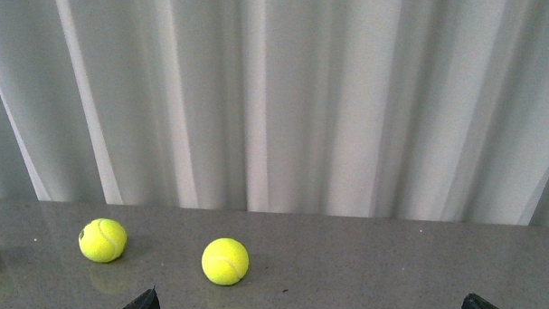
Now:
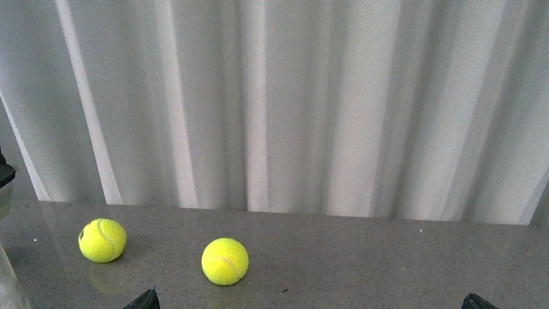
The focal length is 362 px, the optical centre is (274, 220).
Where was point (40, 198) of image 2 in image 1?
[40, 198]
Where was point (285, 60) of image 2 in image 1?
[285, 60]
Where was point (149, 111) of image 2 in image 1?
[149, 111]
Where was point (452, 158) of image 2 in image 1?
[452, 158]
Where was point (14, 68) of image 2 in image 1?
[14, 68]
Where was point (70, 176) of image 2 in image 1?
[70, 176]
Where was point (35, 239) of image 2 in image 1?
[35, 239]
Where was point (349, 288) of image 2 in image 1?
[349, 288]
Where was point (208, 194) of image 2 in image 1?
[208, 194]
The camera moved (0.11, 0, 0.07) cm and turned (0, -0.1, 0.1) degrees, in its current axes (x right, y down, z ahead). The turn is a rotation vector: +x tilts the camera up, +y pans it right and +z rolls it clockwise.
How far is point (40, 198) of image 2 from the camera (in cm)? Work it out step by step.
Match in image 1: (40, 198)
Lens distortion: small
With the camera's turn undone = (40, 198) rotated by (0, 0.1, -0.1) degrees = (41, 198)
Disparity in x = 41 - 40 = 1 px, too small to triangulate
Depth by eye: about 75.6 cm
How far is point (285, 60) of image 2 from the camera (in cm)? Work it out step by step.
Match in image 1: (285, 60)
Lens distortion: small
With the camera's turn undone = (285, 60) rotated by (0, 0.1, -0.1) degrees = (285, 60)
Disparity in x = 285 - 285 = 0 px, too small to triangulate
Depth by eye: about 58.0 cm
